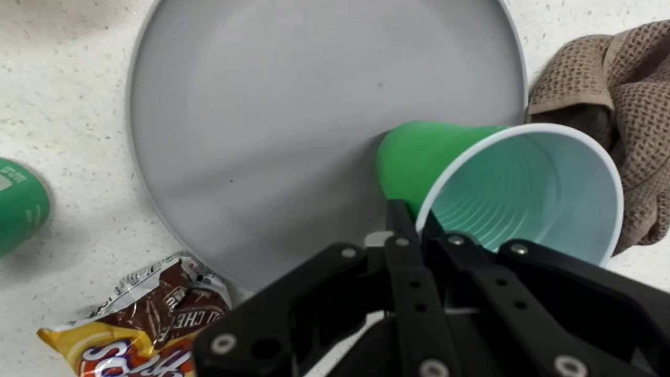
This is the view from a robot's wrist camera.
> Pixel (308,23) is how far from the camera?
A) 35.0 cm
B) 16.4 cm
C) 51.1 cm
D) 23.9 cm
D
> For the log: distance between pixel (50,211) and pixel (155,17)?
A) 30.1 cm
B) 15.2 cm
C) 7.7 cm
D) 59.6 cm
B
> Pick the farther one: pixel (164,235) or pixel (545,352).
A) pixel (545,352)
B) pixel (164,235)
B
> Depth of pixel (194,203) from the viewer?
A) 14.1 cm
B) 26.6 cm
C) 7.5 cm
B
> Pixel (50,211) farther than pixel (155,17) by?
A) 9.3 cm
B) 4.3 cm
B
